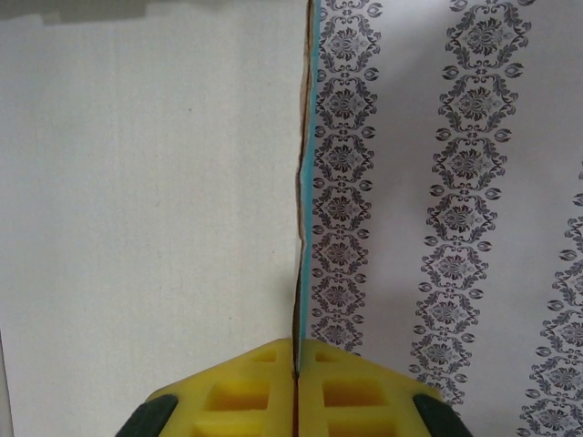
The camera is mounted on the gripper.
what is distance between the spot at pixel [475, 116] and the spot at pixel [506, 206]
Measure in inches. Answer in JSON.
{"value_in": 4}

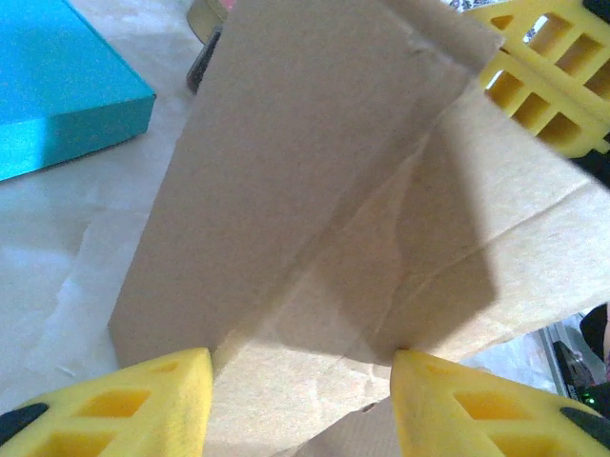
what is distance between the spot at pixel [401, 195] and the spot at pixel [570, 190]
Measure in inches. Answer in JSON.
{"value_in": 1}

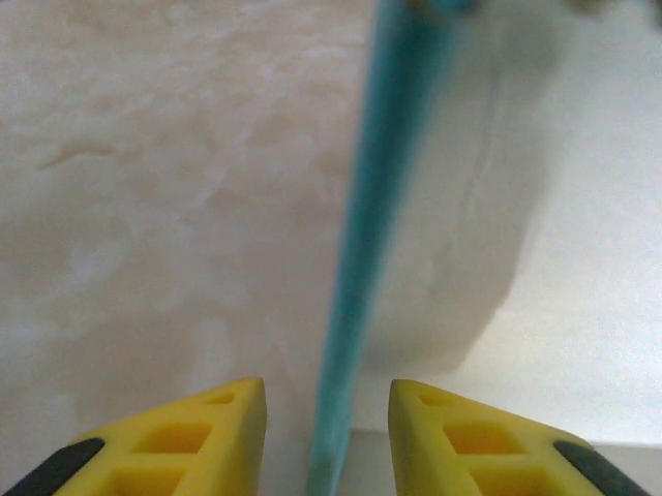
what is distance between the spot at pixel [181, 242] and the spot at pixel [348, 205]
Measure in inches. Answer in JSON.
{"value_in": 3}

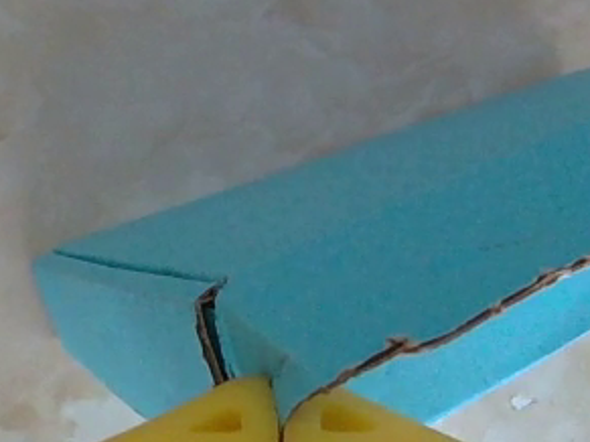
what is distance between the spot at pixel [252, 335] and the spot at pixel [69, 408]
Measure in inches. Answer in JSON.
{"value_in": 5}

